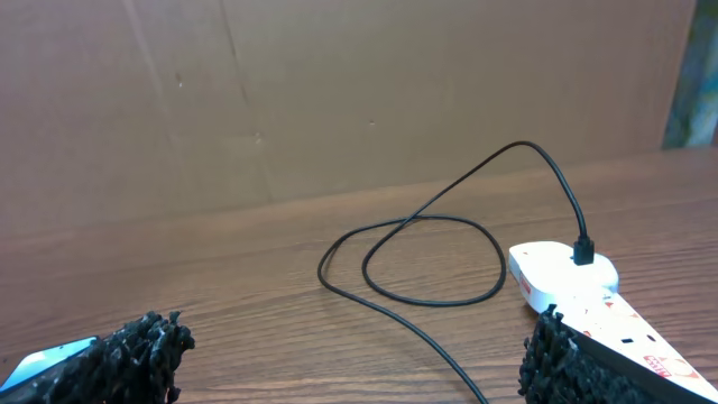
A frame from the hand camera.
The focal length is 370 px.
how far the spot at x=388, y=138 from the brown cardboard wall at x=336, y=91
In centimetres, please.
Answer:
11.5 cm.
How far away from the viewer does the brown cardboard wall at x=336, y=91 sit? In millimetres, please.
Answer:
578 mm.
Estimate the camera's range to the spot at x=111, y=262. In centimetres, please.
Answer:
54.8 cm.
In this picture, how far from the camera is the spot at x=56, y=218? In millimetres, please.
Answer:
673 mm.
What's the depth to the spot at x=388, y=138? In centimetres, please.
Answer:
60.9 cm.
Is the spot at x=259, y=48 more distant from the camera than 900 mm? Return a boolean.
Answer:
False
